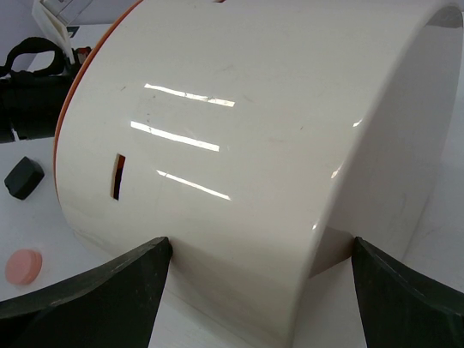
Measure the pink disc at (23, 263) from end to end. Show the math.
True size ≈ 5.4 cm
Edge pixels: (23, 249), (23, 284)
Apparent size = 284 - 249 = 35 px
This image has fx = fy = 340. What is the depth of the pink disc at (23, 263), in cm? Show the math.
Distance from the camera = focal length × true size / apparent size = 340 × 5.4 / 35 = 52.5 cm
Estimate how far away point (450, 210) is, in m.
0.324
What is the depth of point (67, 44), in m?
0.299
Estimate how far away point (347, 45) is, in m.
0.125
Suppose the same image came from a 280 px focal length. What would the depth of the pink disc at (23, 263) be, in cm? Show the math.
Distance from the camera = focal length × true size / apparent size = 280 × 5.4 / 35 = 43.2 cm
